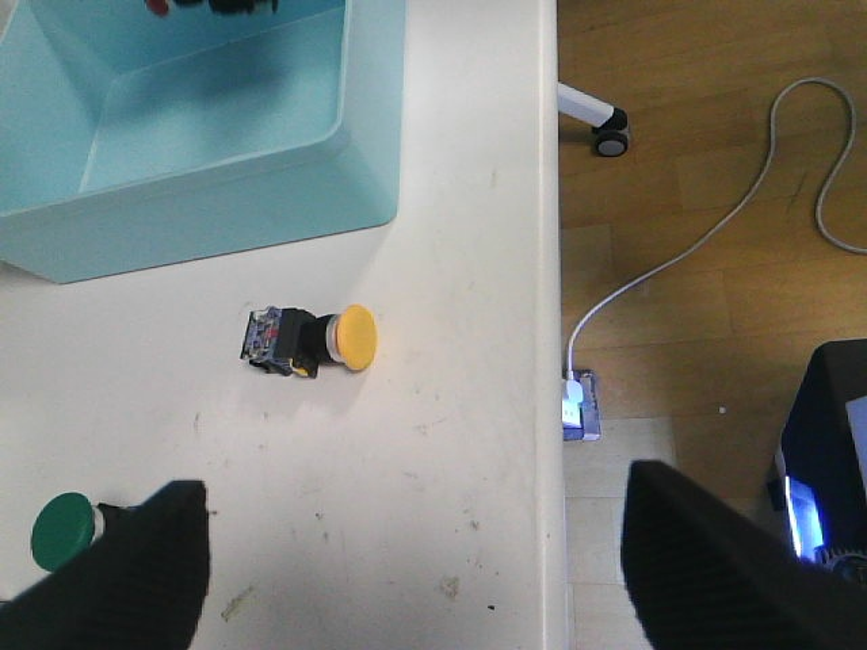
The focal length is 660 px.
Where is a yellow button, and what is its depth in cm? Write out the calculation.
Location: (356, 325)
Edge pixels: (356, 305), (356, 370)
Size in the image = 370 - 305 = 65 px
Physical size ≈ 3.8 cm
Distance = focal length × physical size / size in the image = 660 × 3.8 / 65 = 38.6 cm
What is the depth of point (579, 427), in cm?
112.7
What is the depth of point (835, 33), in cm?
130.4
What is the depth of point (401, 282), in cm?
42.1
